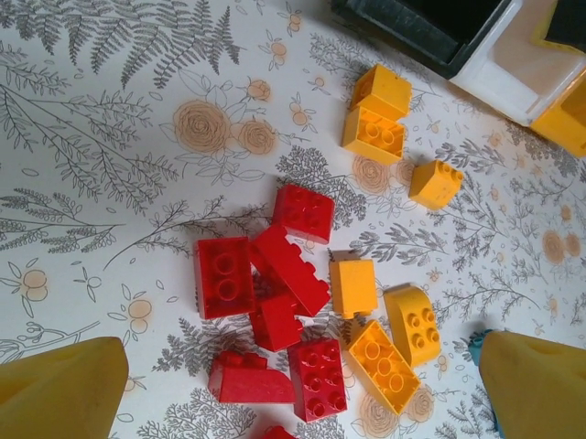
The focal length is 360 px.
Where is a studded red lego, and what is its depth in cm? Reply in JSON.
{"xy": [314, 360], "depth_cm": 23.7}
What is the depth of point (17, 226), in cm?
19.7
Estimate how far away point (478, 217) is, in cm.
36.2
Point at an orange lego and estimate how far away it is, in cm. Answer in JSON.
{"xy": [375, 360], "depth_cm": 26.1}
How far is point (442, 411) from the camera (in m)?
0.30
